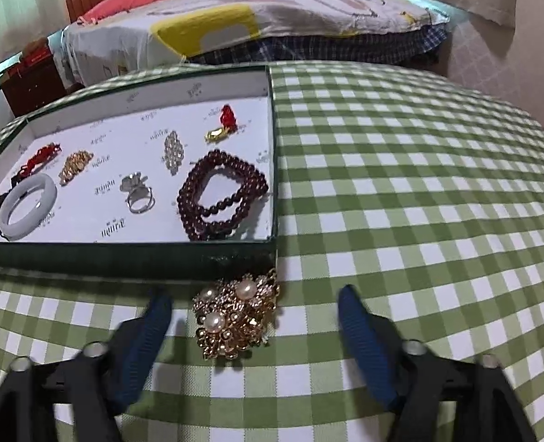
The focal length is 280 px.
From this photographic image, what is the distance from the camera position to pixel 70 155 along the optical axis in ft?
0.69

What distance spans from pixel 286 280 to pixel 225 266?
3.3 cm

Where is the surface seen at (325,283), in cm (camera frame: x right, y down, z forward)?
(2.7, 3.1, 13.8)

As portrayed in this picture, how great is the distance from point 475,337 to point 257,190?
14.8 centimetres

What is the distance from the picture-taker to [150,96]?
0.26 meters

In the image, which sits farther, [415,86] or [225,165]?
[415,86]

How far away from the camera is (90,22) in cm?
122.2

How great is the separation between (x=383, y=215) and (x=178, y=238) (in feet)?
0.41

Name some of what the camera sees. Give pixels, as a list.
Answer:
- silver ring (139, 192)
- dark red bead bracelet (219, 193)
- white bangle (25, 205)

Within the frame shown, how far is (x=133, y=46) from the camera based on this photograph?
427 mm

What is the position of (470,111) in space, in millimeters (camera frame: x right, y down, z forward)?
(252, -136, 268)

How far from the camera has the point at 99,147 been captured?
231mm

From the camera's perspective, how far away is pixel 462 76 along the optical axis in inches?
43.48

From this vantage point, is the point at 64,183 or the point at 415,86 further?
the point at 415,86

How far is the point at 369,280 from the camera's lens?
0.451 feet

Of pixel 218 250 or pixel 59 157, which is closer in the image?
pixel 218 250

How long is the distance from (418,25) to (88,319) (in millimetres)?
1347

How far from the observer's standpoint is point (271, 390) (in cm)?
10.5
